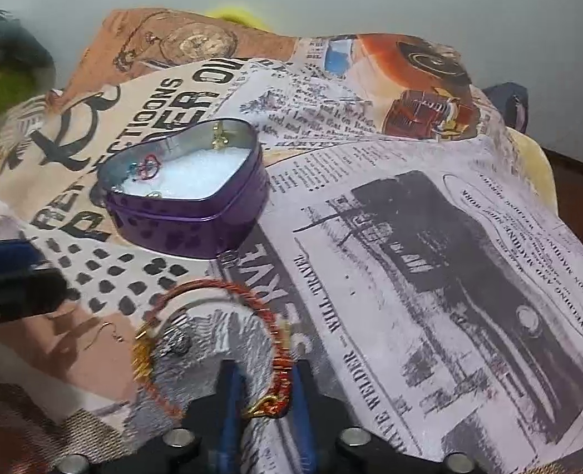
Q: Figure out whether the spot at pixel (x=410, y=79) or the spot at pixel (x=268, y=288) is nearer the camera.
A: The spot at pixel (x=268, y=288).
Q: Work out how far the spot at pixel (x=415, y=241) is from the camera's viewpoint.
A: 16.7 centimeters.
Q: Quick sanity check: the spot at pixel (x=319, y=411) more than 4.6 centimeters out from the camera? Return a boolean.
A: True
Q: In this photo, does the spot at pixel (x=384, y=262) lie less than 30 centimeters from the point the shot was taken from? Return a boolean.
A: True
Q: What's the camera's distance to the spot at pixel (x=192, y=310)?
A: 13.9 centimeters.
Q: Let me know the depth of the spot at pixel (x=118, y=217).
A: 17.6 centimeters.
